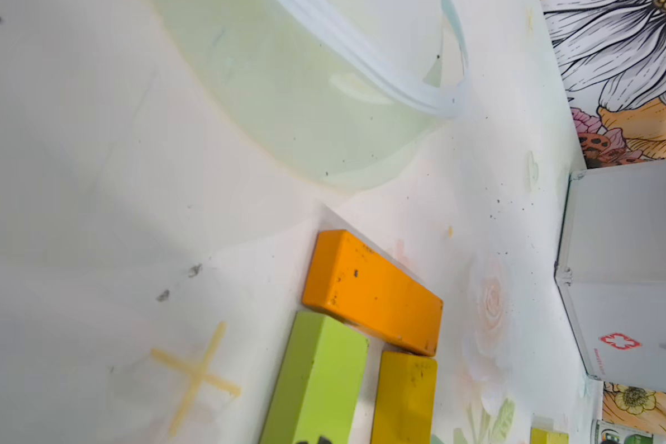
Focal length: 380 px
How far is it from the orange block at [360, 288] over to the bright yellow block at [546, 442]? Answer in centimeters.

31.4 cm

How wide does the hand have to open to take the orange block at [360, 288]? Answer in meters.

0.029 m

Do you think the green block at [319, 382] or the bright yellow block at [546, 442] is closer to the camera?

The green block

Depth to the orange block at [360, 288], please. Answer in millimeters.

146 mm

